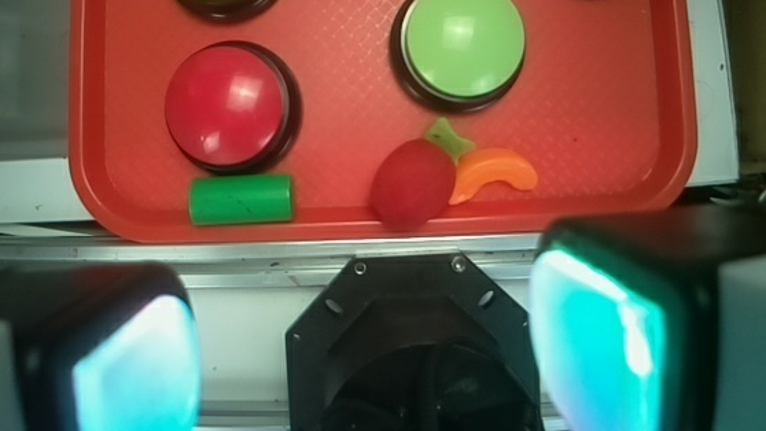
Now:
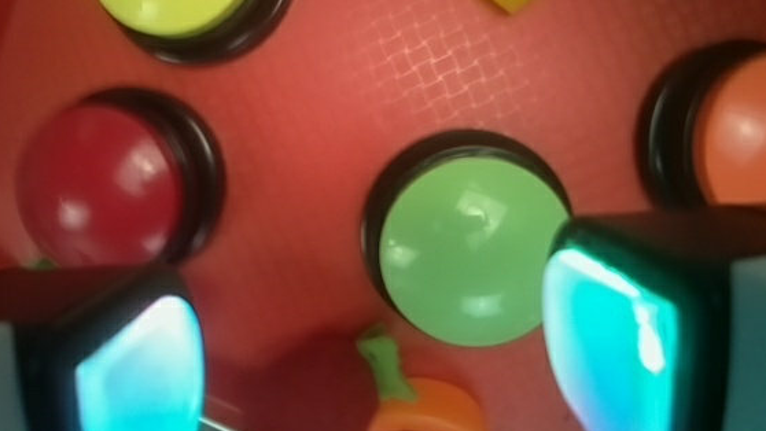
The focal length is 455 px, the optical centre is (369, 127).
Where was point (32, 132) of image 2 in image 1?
[150, 111]
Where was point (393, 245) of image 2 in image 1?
[417, 51]
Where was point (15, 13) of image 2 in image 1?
[107, 39]
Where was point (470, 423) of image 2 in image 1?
[514, 159]
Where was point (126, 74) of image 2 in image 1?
[204, 45]
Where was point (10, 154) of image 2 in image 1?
[138, 133]
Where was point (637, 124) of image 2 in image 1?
out of view
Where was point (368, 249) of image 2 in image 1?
[404, 71]
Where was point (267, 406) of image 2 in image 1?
[386, 189]
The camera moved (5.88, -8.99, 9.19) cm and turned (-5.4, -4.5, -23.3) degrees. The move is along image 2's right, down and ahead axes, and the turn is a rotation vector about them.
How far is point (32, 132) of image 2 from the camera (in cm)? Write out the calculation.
Match in image 1: (150, 111)
Lens distortion: too large to triangulate
Depth by eye ≈ 20.2 cm
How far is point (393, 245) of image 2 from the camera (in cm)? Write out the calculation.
Match in image 1: (417, 51)
Lens distortion: small
With the camera's turn undone = (417, 51) rotated by (5.4, 4.5, 23.3) degrees = (490, 39)
Parallax in y = 39 − 245 = -206 px
Pixels from centre = 39 − 127 = -88 px
Depth = (focal length × move down − pixels from centre × move ahead) ÷ parallax = (455 × (-8.99) − (-88) × 9.19) ÷ (-206) = (-4090.45 − (-808.72)) ÷ (-206) = -3281.73 ÷ (-206) = 15.9 cm
